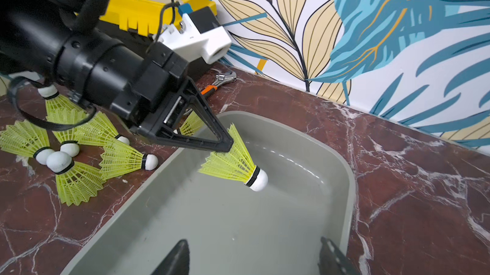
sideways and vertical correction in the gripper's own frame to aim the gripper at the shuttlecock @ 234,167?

left by 0.024m, down by 0.054m

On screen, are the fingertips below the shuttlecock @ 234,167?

yes

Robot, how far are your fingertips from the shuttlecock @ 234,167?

~0.148m

